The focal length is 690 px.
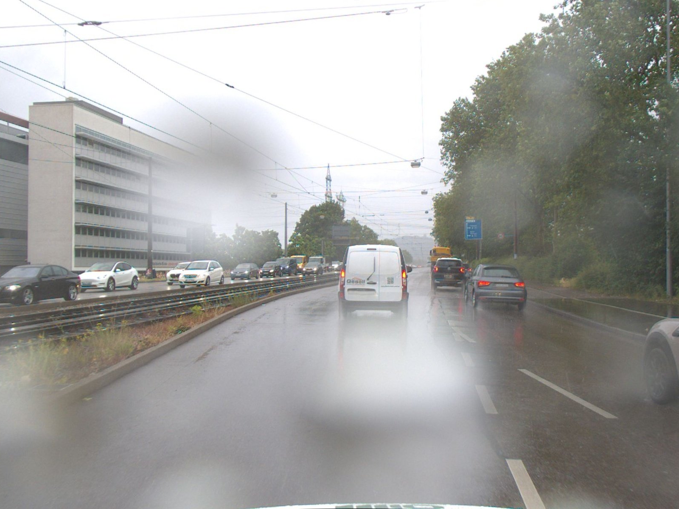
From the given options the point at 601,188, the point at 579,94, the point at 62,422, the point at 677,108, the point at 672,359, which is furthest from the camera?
the point at 601,188

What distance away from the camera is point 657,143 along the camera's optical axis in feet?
74.8

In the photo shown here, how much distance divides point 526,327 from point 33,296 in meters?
17.6

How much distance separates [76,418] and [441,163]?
170ft

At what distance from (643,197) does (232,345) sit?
19665 mm

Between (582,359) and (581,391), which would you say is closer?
(581,391)

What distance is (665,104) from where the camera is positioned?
842 inches

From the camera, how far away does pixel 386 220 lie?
16207mm

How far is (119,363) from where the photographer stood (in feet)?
32.3

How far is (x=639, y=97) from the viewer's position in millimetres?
29276

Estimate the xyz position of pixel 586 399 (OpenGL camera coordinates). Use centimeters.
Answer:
(281, -157, -776)

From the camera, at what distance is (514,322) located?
21.0 meters

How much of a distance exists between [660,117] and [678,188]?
8.70 feet

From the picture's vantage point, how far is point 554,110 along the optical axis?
32.0 m

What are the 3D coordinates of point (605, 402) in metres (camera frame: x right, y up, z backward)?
(2.93, -1.56, -7.49)

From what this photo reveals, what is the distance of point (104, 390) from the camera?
308 inches

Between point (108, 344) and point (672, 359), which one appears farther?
point (108, 344)

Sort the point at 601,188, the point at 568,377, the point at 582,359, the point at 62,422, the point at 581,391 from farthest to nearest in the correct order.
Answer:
the point at 601,188 → the point at 582,359 → the point at 568,377 → the point at 581,391 → the point at 62,422

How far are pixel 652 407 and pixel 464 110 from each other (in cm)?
4938

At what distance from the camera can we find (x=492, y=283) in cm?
2120

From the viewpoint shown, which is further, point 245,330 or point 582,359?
point 245,330

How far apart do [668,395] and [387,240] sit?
940cm

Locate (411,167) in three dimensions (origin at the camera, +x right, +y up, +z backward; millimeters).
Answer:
(4967, 5766, -47335)
